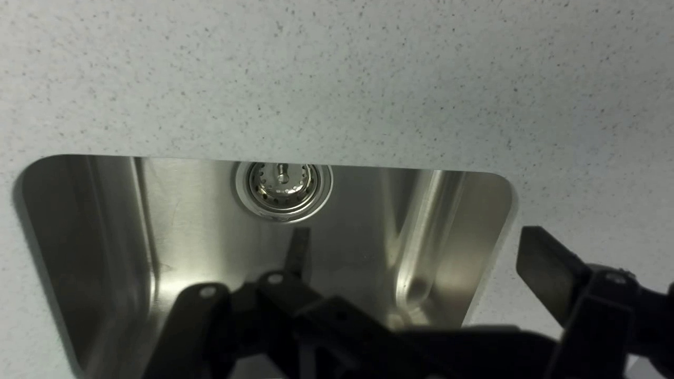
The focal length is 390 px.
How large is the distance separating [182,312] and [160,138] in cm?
18.4

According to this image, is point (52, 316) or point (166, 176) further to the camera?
point (166, 176)

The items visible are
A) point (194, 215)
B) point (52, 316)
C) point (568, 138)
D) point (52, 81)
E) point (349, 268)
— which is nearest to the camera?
point (52, 81)

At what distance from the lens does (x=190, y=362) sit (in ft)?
0.274

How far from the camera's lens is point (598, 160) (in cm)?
31.4

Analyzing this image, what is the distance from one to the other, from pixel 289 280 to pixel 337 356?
3.6 centimetres

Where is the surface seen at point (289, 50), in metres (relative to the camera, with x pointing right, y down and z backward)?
(-0.030, -0.086, -0.235)

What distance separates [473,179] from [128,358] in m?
0.426

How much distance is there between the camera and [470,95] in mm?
267

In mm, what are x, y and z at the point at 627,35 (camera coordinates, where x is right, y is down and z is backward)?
(194, -105, -260)

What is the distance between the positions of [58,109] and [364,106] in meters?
0.189

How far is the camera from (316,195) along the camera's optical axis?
48.5 centimetres

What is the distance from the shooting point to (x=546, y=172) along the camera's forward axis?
0.312m

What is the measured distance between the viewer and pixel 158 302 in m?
0.497

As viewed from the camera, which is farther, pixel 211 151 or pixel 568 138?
pixel 568 138

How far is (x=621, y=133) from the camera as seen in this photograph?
0.302m

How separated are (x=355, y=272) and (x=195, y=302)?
1.506ft

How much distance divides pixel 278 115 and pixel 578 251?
31.0 centimetres

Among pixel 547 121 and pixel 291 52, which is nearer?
pixel 291 52

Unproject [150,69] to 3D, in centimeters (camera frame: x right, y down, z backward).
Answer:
(-11.2, -7.3, -23.0)

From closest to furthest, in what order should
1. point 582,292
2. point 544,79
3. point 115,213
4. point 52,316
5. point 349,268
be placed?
point 582,292, point 544,79, point 52,316, point 115,213, point 349,268

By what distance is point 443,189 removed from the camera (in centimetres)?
45.9

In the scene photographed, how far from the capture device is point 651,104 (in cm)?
29.2
